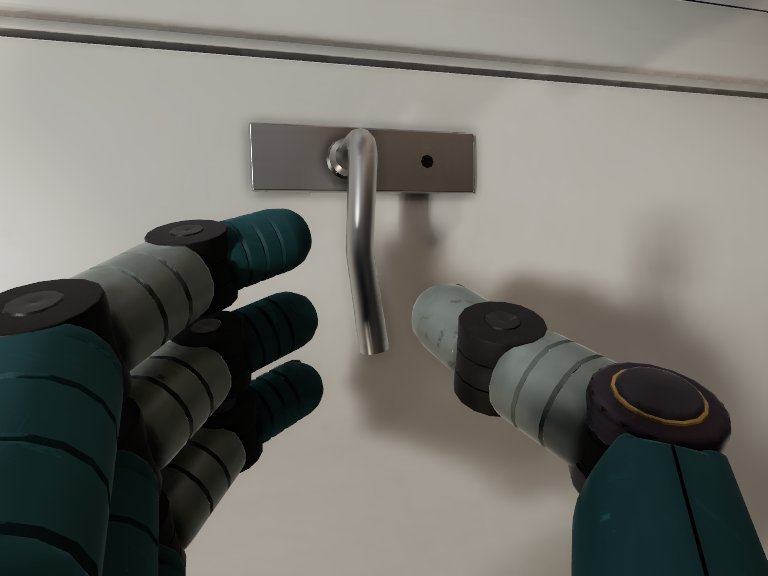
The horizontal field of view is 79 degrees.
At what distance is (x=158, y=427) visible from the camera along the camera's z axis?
132 mm

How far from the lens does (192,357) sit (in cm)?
15.3

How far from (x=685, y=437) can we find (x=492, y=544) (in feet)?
0.93

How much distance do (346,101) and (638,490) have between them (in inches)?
10.69

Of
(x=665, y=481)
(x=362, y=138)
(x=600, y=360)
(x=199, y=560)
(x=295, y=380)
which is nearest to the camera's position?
(x=665, y=481)

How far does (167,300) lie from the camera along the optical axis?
12.8 cm

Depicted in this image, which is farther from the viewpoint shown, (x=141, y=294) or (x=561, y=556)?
(x=561, y=556)

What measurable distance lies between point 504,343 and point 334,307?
0.17 m

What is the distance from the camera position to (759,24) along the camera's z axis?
14.27 inches

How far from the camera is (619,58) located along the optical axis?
0.34 metres

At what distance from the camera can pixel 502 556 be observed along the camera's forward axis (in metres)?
0.35

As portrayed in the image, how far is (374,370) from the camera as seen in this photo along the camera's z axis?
0.32 m

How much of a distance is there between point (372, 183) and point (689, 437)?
0.18m

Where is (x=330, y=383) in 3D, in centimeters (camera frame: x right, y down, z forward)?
(-3.6, 6.4, 30.9)

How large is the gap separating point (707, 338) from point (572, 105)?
0.740ft

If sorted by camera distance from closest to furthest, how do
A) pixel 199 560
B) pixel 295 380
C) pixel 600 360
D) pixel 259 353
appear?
pixel 600 360 < pixel 259 353 < pixel 295 380 < pixel 199 560

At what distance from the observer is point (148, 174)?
0.27 metres

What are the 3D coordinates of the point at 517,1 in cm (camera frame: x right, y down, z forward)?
(8.9, -19.1, 31.0)

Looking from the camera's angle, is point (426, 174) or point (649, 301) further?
point (649, 301)

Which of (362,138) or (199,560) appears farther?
(199,560)

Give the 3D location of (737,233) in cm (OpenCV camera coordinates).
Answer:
(29.7, -4.6, 39.0)

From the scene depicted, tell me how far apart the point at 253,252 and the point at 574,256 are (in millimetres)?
269

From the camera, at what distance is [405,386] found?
0.32 metres
